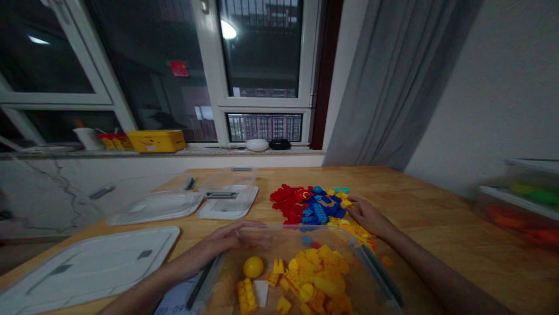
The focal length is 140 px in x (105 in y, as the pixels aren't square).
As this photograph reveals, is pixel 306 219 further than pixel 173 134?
No

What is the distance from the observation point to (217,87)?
801 millimetres

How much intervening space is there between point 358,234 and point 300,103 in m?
0.894

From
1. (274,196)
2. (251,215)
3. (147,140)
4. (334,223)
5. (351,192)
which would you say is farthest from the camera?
(147,140)

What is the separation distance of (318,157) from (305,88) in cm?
56.4

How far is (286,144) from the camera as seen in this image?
34.76 inches

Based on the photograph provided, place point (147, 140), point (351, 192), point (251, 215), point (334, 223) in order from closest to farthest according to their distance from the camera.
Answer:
point (334, 223) < point (251, 215) < point (351, 192) < point (147, 140)

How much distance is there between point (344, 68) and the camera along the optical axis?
27.18 inches

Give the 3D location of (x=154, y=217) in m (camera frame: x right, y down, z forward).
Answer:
(-0.406, 0.247, 0.440)

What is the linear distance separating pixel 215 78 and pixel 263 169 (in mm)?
737

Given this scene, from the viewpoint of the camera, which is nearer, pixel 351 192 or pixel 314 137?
pixel 351 192

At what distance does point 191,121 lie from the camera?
3043 mm

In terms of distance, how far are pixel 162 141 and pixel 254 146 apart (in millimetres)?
491

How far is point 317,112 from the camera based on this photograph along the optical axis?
2.616 ft

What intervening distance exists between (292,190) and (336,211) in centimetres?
20.5

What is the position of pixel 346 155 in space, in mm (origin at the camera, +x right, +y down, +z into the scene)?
(407, -20, 908)

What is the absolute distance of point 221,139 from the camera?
3.074ft

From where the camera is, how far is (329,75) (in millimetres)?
723

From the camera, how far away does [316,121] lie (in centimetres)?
80.9

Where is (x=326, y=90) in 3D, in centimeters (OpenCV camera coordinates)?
(23.2, -48.8, 75.3)

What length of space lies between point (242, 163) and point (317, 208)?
22.89 inches

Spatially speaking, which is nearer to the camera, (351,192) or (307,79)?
(351,192)

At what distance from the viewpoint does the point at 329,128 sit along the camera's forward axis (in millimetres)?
832
